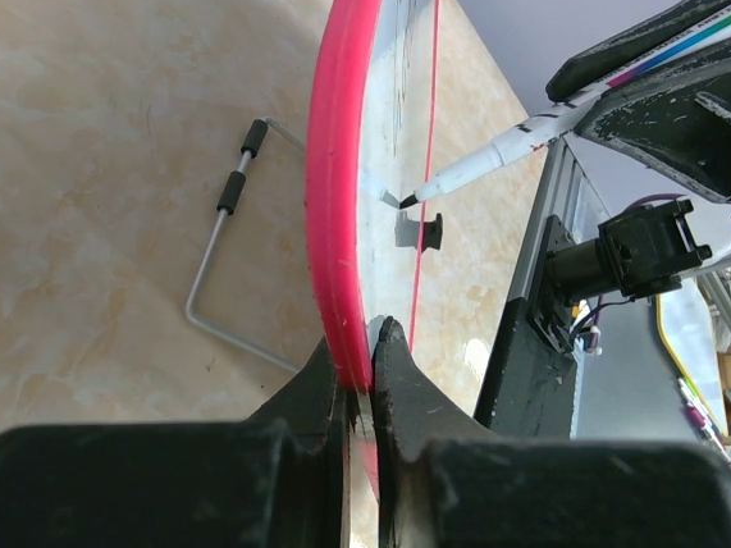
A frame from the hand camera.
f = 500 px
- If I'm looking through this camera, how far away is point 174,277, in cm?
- 24.9 cm
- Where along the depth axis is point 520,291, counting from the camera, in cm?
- 52.7 cm
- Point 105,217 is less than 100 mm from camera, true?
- nope
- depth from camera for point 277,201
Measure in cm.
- 31.2 cm
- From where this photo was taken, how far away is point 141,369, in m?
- 0.223 m
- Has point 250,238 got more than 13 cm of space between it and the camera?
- yep
